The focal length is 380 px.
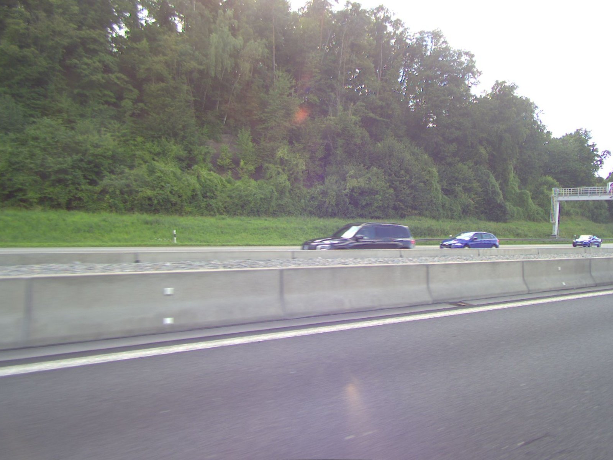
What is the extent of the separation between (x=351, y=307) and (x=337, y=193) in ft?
146

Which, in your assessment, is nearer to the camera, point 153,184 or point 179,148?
point 153,184

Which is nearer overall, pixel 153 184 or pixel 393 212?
pixel 153 184

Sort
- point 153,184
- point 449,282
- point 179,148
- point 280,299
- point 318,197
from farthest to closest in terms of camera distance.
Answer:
1. point 318,197
2. point 179,148
3. point 153,184
4. point 449,282
5. point 280,299

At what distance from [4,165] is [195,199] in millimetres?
16109

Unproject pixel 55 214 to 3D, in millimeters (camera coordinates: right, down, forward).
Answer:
(-19563, -1158, 30930)

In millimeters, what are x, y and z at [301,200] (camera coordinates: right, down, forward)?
(-629, -3656, 49433)

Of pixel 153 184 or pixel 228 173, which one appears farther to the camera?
pixel 228 173

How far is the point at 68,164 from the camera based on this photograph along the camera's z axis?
1442 inches

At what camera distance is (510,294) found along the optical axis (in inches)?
358

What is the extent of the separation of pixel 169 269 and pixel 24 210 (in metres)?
32.0

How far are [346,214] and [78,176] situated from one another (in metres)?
31.0

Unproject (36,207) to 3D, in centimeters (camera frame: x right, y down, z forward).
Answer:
(-2215, -175, 3256)

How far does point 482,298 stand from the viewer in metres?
8.61

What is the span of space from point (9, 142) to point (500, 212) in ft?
232

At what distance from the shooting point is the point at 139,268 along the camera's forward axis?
676 centimetres

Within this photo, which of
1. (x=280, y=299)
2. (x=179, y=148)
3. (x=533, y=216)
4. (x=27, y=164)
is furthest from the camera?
(x=533, y=216)

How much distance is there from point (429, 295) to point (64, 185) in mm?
38396

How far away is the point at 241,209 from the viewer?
148 feet

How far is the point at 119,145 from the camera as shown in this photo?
40.5m

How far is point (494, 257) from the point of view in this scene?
11406 millimetres

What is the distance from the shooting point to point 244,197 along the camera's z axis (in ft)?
148

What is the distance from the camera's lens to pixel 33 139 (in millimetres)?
35935
